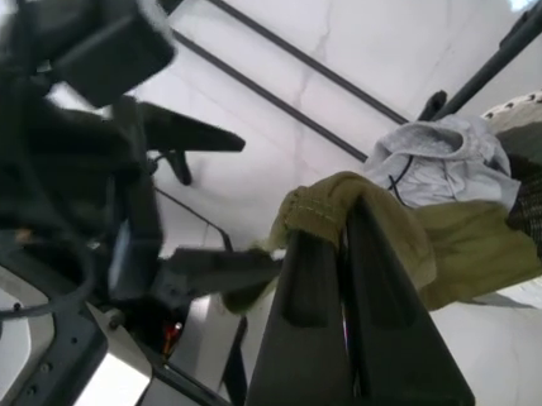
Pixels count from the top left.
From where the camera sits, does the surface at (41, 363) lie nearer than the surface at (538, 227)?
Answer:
yes
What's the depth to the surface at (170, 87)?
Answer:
Roughly 1.032 meters.
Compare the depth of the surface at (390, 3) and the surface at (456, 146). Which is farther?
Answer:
The surface at (390, 3) is more distant.
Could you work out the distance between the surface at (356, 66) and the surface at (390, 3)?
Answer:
That's roughly 0.225 meters.
